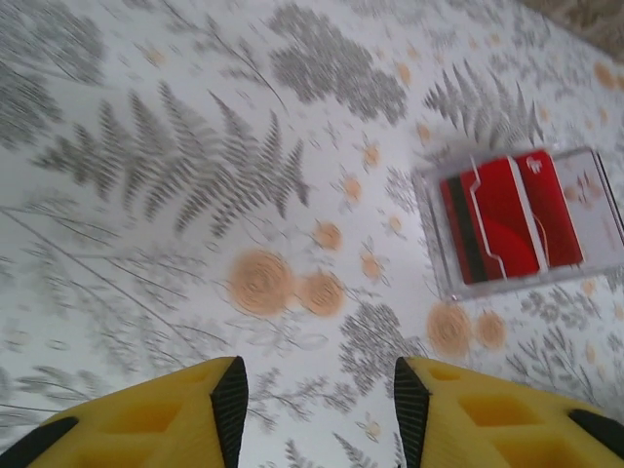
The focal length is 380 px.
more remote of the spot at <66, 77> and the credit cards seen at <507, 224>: the credit cards seen at <507, 224>
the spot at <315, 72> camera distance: 12 inches
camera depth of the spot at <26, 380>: 7 inches
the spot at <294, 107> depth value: 11 inches
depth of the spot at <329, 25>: 12 inches
